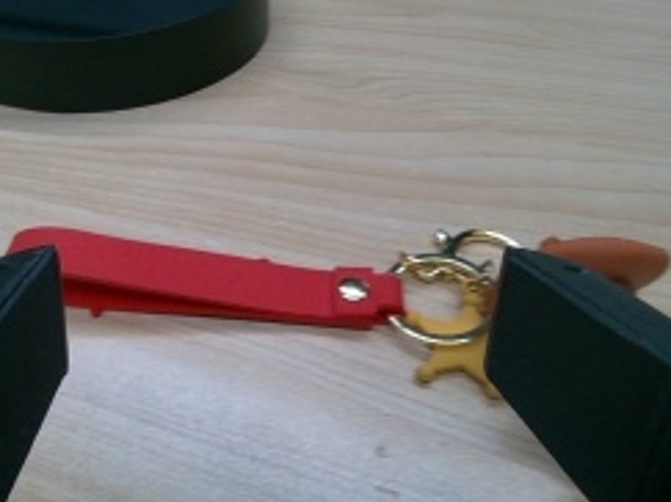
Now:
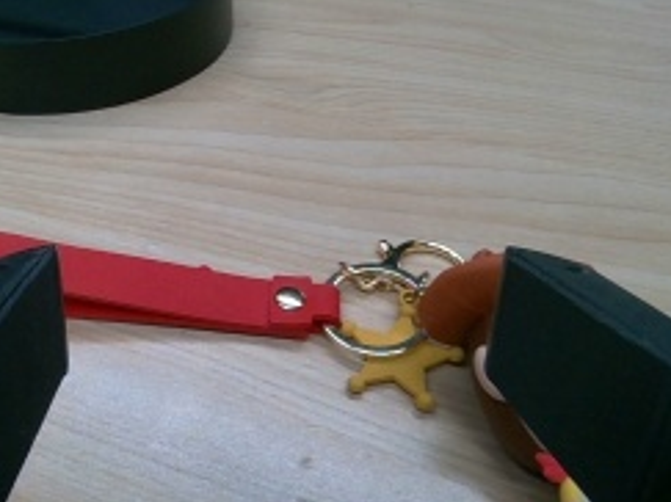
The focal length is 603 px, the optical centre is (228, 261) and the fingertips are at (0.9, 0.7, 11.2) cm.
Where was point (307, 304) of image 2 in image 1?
[371, 295]
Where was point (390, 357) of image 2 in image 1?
[457, 346]
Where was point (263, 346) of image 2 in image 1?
[329, 336]
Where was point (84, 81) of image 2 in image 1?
[127, 79]
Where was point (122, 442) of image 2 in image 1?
[196, 433]
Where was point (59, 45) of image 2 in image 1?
[98, 44]
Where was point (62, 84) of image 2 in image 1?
[106, 82]
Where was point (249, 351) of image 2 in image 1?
[316, 342]
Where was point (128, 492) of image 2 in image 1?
[206, 482]
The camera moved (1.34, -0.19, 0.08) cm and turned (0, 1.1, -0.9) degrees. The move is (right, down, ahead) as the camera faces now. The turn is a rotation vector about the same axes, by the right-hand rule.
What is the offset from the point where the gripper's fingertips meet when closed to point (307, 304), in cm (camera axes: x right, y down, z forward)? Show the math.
Same point in image 1: (371, 295)
Lens distortion: small
Without the rotation = (371, 295) rotated by (0, -1.1, 0.9) degrees = (358, 297)
Disparity in x = 358 - 307 = 51 px
Pixels from centre = 358 - 228 = 130 px
Depth = (focal length * move right - pixels from centre * move ahead) / disparity = (603 * 1.34 - 130 * 0.08) / 51 = (808.02 - 10.4) / 51 = 797.62 / 51 = 15.6 cm
Right of the camera = (x - centre x) * depth / focal length = (307 - 228) * 15.6 / 603 = 2.0 cm
Down from the camera = (y - centre y) * depth / focal length = (304 - 261) * 15.6 / 603 = 1.1 cm
From the fingertips = (right, down, depth) - fingertips = (2.0, 1.1, 15.6) - (0.9, 0.7, 11.2) = (1.1, 0.4, 4.4) cm
Between the fingers? no
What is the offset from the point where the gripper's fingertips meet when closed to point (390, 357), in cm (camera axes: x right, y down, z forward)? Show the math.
Same point in image 1: (457, 346)
Lens distortion: small
Without the rotation = (457, 346) rotated by (0, -1.1, 0.9) degrees = (442, 349)
Disparity in x = 442 - 390 = 52 px
Pixels from centre = 442 - 228 = 214 px
Depth = (focal length * move right - pixels from centre * move ahead) / disparity = (603 * 1.34 - 214 * 0.08) / 52 = (808.02 - 17.12) / 52 = 790.9 / 52 = 15.2 cm
Right of the camera = (x - centre x) * depth / focal length = (390 - 228) * 15.2 / 603 = 4.1 cm
Down from the camera = (y - centre y) * depth / focal length = (357 - 261) * 15.2 / 603 = 2.4 cm
From the fingertips = (right, down, depth) - fingertips = (4.1, 2.4, 15.2) - (0.9, 0.7, 11.2) = (3.2, 1.7, 4.0) cm
Between the fingers? no
